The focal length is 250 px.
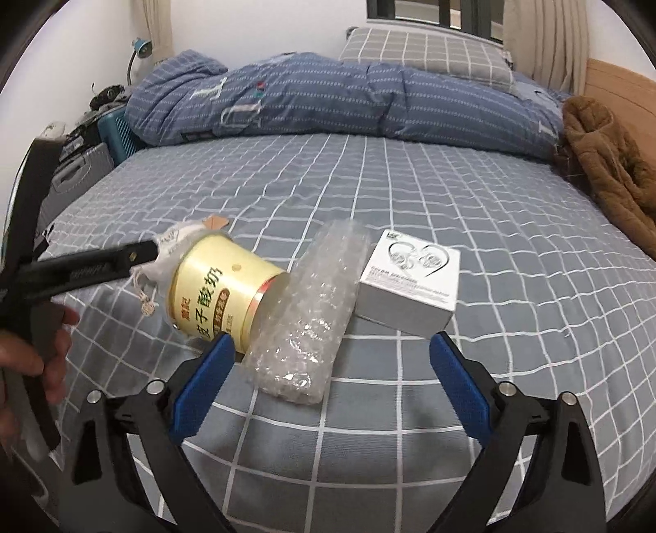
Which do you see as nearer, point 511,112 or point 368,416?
point 368,416

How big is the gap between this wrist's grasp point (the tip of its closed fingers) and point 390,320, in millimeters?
68

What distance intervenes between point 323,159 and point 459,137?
40.0 cm

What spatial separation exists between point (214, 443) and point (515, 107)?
3.039 feet

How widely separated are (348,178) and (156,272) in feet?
1.064

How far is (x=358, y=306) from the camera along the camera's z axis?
0.621 feet

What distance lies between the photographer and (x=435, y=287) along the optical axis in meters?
0.168

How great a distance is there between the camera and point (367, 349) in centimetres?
17.9

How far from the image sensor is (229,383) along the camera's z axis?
0.157 m

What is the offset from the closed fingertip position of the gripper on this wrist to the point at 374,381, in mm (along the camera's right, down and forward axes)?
(26, 42, 31)

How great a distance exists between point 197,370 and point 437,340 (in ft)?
0.335

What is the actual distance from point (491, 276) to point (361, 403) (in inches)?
7.26

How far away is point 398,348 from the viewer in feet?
0.585

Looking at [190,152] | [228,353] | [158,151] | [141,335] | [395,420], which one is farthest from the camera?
[158,151]

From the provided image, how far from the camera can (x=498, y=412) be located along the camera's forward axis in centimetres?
5.7

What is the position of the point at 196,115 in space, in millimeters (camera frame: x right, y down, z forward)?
(-453, -501, 632)

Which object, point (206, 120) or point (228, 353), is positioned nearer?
point (228, 353)

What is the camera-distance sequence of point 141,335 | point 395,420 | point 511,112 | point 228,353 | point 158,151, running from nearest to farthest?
point 228,353
point 395,420
point 141,335
point 511,112
point 158,151

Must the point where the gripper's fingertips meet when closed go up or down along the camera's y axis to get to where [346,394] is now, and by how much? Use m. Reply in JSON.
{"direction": "down", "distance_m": 0.048}

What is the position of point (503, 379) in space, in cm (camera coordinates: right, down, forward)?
(13.0, 8.7, 14.8)

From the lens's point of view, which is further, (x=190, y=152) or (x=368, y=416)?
(x=190, y=152)

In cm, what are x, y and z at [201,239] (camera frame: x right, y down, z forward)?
(-9.0, -1.9, 15.4)

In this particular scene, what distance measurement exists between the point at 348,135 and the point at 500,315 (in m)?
0.602

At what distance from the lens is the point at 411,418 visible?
0.449 feet

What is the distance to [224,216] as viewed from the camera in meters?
0.324

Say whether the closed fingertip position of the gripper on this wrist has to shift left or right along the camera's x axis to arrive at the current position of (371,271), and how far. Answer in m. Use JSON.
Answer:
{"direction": "right", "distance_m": 0.025}

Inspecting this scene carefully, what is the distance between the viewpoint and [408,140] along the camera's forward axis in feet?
2.005
